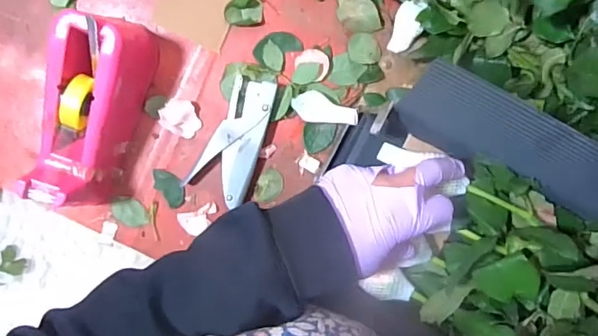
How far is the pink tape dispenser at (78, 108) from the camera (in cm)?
51.0
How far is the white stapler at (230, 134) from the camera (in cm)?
55.7
